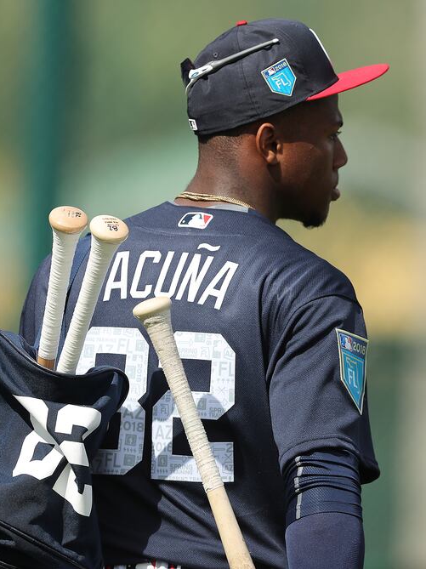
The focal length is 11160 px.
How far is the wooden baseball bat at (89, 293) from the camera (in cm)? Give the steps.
Edge pixels: (109, 215), (72, 374)
Actual span ≈ 22.4 cm
Span in pixels = sqrt((109 - 72)^2 + (374 - 215)^2) = 163 px
Depth = focal length * actual span / span in pixels = 11160 * 22.4 / 163 = 1533.6 cm
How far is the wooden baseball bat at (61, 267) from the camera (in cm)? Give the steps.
Edge pixels: (73, 206), (37, 361)
Actual span ≈ 21.9 cm
Span in pixels = sqrt((73 - 37)^2 + (361 - 206)^2) = 159 px
Depth = focal length * actual span / span in pixels = 11160 * 21.9 / 159 = 1537.1 cm
